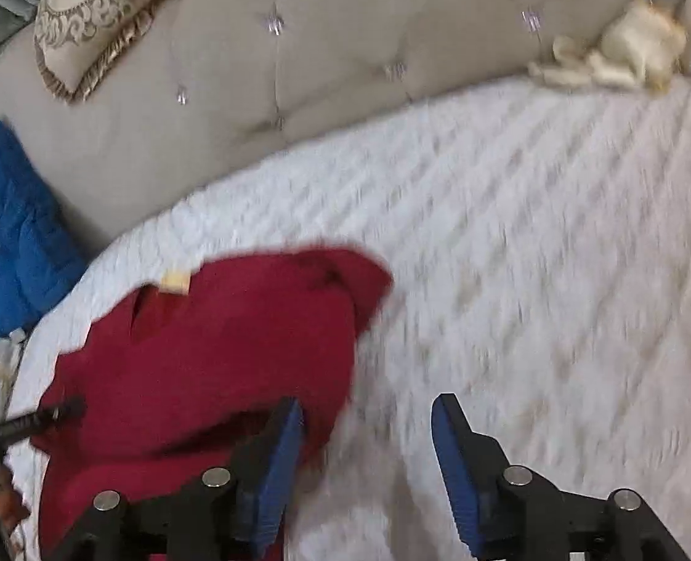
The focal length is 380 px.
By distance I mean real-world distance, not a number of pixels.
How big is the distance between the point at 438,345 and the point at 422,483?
0.07 metres

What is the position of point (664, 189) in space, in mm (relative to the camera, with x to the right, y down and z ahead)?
(192, -60, 165)

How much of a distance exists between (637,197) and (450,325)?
0.14 meters

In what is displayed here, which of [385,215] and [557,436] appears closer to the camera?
[557,436]

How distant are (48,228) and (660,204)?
882 mm

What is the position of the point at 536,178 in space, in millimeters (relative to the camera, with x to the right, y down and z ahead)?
(122, -68, 218)

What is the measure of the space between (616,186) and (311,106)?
32.0 cm

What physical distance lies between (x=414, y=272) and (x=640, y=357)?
0.441 feet

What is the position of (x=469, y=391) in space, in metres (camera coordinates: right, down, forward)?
(0.057, 0.051, 0.163)

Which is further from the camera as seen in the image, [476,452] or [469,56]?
[469,56]

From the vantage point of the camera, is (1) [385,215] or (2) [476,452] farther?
(1) [385,215]

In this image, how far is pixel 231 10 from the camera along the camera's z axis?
312 mm

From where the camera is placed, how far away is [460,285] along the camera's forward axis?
20.1 cm

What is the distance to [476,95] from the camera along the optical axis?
320 mm

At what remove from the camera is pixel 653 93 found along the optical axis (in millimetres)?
216

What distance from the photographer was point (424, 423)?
16.5 cm

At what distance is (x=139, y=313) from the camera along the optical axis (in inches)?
13.76

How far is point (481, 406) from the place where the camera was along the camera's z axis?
15.6cm

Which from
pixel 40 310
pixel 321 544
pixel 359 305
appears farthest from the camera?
pixel 40 310

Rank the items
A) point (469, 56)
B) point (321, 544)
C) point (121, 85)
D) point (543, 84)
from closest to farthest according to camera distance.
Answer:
point (321, 544)
point (543, 84)
point (469, 56)
point (121, 85)

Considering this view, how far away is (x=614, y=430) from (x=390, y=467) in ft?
0.34

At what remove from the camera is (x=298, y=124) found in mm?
415

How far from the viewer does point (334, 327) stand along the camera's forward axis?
0.20 m
